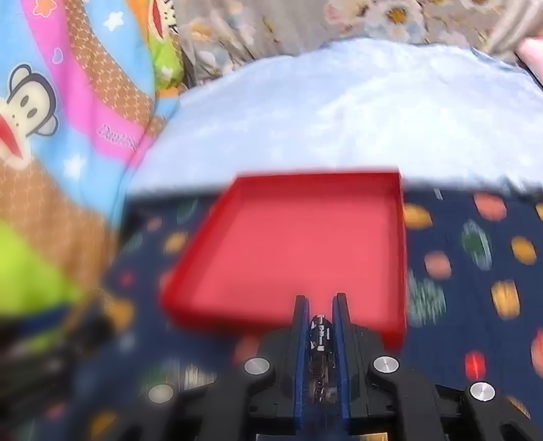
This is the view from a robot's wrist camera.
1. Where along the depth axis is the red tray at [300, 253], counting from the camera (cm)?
around 38.0 centimetres
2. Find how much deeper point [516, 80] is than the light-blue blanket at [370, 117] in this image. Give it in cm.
around 10.0 centimetres
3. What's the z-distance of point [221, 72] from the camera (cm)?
around 119.1 centimetres
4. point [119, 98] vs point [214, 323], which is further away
point [119, 98]
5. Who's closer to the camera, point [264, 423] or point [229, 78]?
point [264, 423]
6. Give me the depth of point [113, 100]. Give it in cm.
around 68.6 centimetres
